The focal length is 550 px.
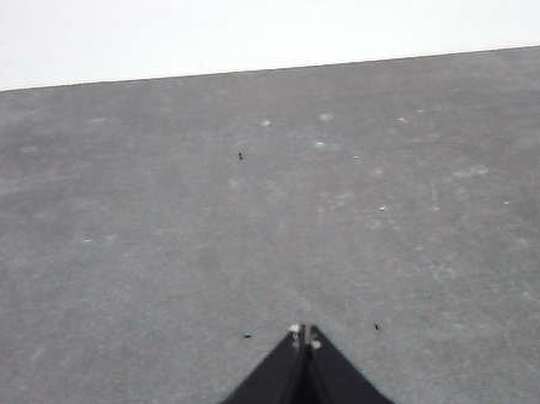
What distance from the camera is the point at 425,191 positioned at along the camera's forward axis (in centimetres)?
44.5

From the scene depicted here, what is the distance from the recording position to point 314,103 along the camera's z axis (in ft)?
2.12

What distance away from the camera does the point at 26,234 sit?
0.43 metres

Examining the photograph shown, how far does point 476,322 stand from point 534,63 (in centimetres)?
52.5

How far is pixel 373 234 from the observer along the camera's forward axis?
0.40 metres

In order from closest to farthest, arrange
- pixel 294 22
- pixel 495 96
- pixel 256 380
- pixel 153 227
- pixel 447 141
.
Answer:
pixel 256 380
pixel 153 227
pixel 447 141
pixel 495 96
pixel 294 22

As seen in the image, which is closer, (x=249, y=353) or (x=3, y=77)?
(x=249, y=353)

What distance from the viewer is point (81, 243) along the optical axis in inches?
16.43

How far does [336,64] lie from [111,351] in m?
0.57

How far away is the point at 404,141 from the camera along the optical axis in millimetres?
534

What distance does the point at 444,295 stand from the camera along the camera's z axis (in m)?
0.33

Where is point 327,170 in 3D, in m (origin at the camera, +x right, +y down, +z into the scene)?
(0.051, -0.028, 0.491)

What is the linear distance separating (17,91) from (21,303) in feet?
1.63

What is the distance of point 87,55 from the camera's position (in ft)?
2.49

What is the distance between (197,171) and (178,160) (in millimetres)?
32

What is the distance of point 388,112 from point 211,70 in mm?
281

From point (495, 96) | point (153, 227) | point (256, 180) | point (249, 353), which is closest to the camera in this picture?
point (249, 353)

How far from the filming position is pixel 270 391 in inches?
3.76

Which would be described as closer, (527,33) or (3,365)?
(3,365)

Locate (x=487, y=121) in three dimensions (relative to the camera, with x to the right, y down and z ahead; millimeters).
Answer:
(223, -82, 561)

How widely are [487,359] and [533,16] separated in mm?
636

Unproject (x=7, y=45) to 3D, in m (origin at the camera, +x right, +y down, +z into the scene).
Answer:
(-0.336, -0.200, 0.748)

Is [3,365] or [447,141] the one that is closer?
[3,365]
